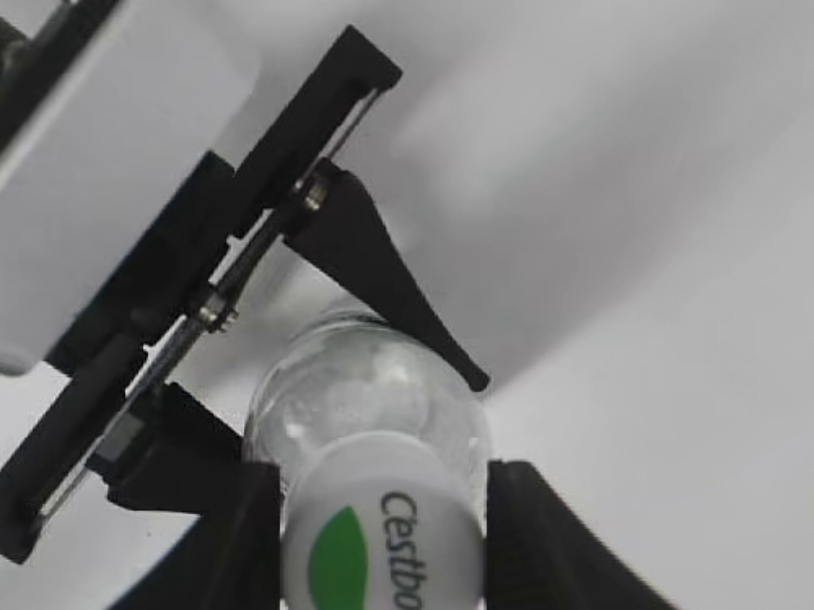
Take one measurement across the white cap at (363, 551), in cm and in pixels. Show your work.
Actual size ≈ 2.9 cm
Edges: (284, 551), (482, 551)
Apparent size = 482 − 284 = 198 px
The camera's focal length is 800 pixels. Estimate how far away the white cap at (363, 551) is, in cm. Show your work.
Depth = focal length × actual size / apparent size = 800 × 2.9 / 198 = 11.7 cm
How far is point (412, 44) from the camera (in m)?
0.271
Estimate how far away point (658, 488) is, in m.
0.287
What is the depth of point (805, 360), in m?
0.276
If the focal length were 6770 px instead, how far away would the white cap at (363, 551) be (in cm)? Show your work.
Depth = focal length × actual size / apparent size = 6770 × 2.9 / 198 = 99.2 cm
